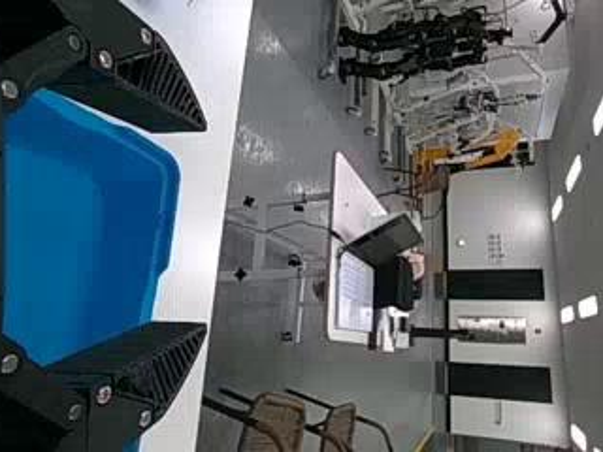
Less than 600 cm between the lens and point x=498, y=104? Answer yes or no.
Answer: yes
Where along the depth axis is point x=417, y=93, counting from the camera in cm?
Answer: About 497 cm.
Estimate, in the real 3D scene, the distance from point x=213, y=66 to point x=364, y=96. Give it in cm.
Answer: I'd say 364 cm.
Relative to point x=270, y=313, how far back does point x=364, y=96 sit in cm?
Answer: About 177 cm.
